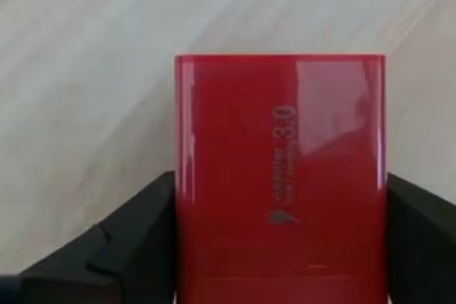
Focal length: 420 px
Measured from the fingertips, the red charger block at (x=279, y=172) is 2.4 cm away.
